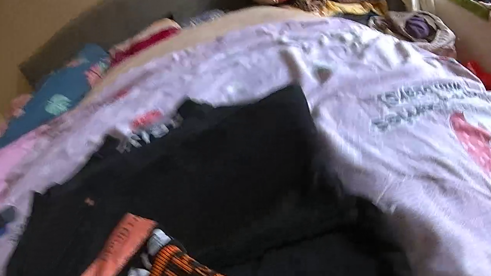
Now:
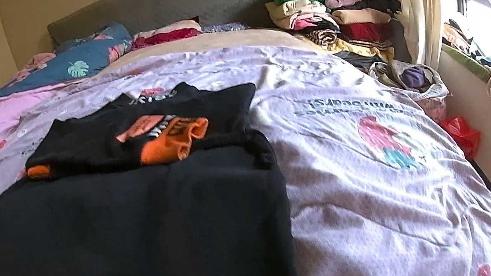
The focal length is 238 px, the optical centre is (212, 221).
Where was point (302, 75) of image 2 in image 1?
[332, 52]
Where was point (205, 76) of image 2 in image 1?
[211, 79]
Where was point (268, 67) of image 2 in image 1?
[288, 50]
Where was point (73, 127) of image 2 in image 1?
[54, 201]
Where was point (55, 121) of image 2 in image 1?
[34, 194]
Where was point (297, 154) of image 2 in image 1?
[435, 240]
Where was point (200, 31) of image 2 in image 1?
[178, 28]
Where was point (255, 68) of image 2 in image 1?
[271, 55]
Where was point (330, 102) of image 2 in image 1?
[403, 94]
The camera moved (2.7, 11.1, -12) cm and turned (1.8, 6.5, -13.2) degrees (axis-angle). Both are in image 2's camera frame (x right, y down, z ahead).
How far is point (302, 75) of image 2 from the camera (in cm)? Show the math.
In image 1: (332, 52)
Lens distortion: too large to triangulate
Depth by eye ≈ 45.1 cm
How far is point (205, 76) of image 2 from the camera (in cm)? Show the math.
In image 1: (211, 79)
Lens distortion: too large to triangulate
Depth by eye ≈ 48.2 cm
